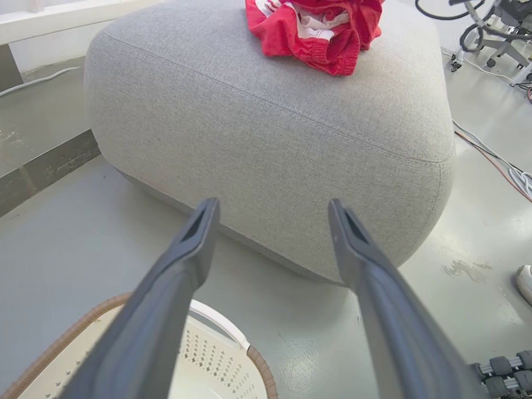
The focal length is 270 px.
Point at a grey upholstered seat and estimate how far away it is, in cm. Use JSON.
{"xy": [228, 124], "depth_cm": 31.9}
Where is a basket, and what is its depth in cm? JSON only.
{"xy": [221, 372], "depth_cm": 35.8}
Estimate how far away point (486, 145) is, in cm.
111.9
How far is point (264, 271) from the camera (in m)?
0.513
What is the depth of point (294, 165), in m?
0.312
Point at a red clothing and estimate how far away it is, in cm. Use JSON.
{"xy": [317, 31], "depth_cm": 30.6}
